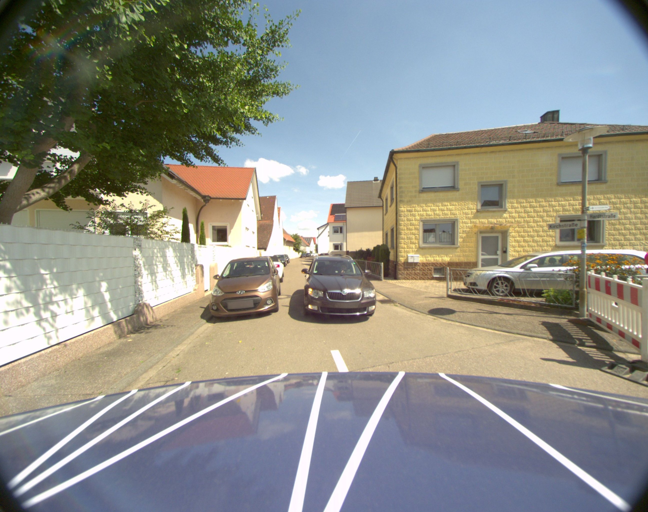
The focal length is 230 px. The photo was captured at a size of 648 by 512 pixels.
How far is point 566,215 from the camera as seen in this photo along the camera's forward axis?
1069 centimetres

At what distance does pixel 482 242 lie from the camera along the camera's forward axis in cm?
1160

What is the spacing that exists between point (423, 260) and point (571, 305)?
6.45m

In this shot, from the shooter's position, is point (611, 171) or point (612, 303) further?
point (611, 171)

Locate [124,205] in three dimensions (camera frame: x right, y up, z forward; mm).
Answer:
(-9118, 2387, 10317)

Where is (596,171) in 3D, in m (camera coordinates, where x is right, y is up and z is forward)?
(12.62, 4.02, 10.58)

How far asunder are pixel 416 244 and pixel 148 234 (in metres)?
12.8

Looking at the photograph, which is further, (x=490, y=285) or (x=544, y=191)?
(x=544, y=191)

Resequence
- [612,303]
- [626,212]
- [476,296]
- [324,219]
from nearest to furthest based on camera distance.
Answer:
[612,303]
[476,296]
[626,212]
[324,219]

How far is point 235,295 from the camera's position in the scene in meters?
5.43

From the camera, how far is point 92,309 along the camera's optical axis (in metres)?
3.85

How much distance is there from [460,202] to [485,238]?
2.23 metres

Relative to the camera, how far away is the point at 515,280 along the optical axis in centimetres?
728

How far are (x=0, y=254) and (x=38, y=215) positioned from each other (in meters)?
11.4

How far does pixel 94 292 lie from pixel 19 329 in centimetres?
113

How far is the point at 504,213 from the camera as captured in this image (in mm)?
11108

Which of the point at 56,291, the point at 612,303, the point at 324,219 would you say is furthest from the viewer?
the point at 324,219

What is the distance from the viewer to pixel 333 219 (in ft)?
126

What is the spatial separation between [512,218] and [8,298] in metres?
15.5

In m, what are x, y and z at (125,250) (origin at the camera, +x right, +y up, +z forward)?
(-4.06, 0.17, 4.62)

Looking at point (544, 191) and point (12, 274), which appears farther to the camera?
point (544, 191)

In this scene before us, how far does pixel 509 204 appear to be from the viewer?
1107 cm

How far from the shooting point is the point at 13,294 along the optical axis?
2768 mm
